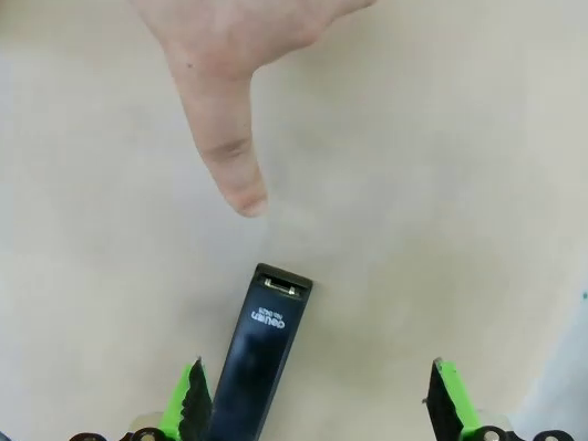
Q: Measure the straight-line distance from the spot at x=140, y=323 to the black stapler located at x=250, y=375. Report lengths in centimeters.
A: Roughly 9.1 centimeters in a straight line.
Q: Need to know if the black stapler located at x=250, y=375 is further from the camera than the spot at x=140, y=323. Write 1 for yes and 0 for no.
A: 0
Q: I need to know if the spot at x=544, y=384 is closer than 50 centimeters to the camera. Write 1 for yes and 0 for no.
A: 0
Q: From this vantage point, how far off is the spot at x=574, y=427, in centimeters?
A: Roughly 114.6 centimeters from the viewpoint.
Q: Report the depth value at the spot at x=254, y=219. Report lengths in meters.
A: The spot at x=254, y=219 sits about 0.220 meters away.
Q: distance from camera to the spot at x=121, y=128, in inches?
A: Approximately 8.7 inches.
